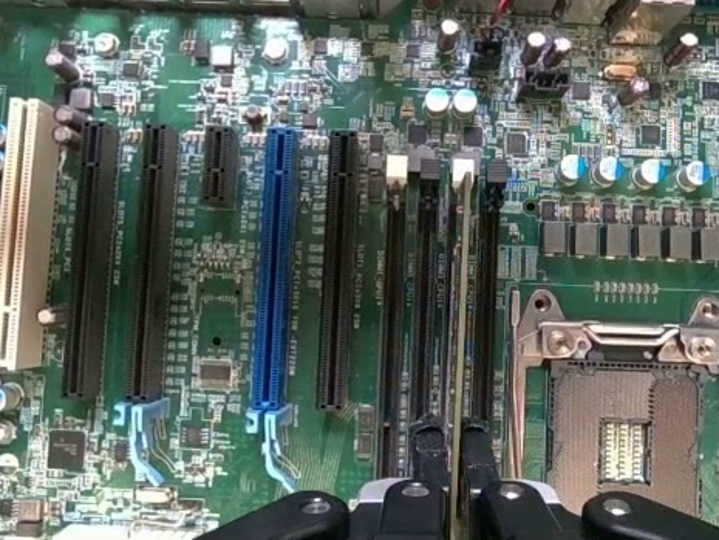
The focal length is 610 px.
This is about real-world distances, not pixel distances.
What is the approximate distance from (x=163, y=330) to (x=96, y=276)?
0.091 ft

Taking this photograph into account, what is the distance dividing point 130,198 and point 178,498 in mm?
100

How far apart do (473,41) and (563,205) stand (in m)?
0.064

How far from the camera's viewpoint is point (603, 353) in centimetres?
19.3

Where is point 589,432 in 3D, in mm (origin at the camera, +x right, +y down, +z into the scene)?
(75, 53, 192)

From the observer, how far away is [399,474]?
19.5 centimetres

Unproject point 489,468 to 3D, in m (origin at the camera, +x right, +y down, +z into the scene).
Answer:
(0.028, 0.043, 0.129)

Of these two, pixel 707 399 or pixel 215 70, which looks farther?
pixel 215 70

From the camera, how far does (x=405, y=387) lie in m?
0.196

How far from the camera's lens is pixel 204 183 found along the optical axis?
201 mm

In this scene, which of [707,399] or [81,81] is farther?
[81,81]

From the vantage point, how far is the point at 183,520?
19.9 centimetres

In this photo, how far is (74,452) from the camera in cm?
20.4

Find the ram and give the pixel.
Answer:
(463, 283)

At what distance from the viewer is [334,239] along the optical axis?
19.6cm

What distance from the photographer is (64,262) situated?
0.210 meters

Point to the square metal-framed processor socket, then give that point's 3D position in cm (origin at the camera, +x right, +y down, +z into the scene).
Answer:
(626, 413), at (8.7, 4.7, 19.1)

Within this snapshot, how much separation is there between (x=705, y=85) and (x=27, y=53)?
0.233m
